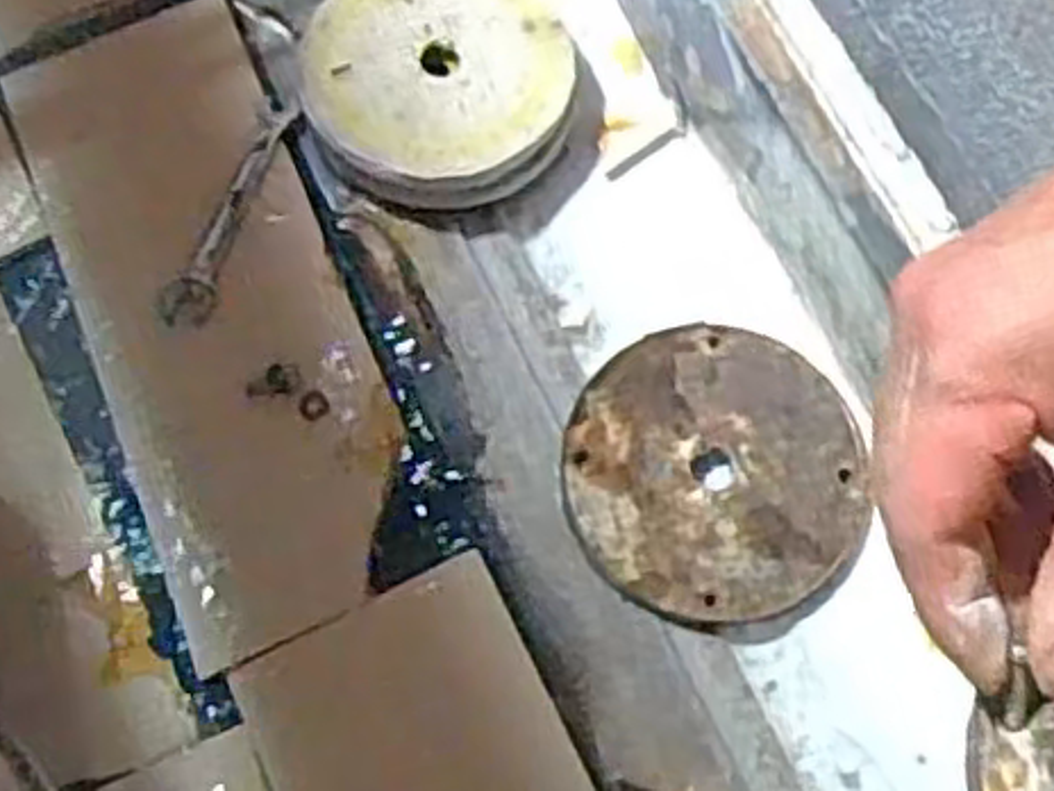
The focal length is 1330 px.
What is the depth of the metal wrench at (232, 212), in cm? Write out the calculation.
Edges: (300, 112), (169, 326)
Real size across the line of sight: about 11.3 cm
Size in the image = sqrt((300 - 169)^2 + (326 - 112)^2) = 251 px
Depth = focal length * real size / size in the image = 1330 * 11.3 / 251 = 59.9 cm
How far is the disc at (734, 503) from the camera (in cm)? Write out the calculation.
Edges: (722, 324), (722, 637)
Real size across the line of sight: about 12.9 cm
Size in the image = 637 - 324 = 313 px
Depth = focal length * real size / size in the image = 1330 * 12.9 / 313 = 54.8 cm
